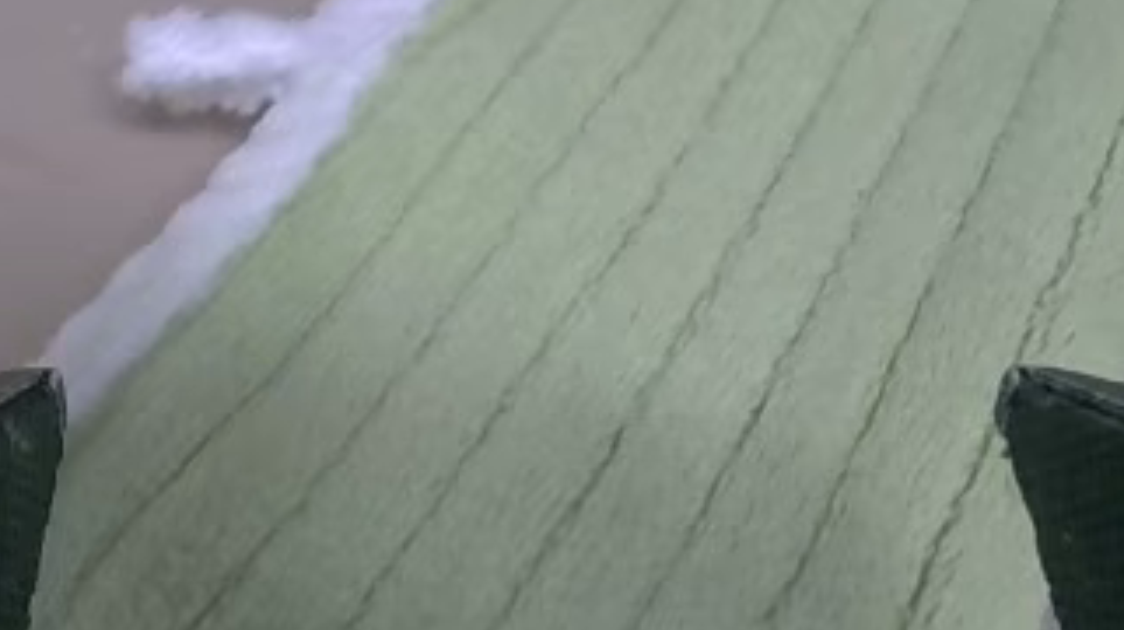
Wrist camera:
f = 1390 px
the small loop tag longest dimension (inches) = 1.0
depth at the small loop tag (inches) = 7.7
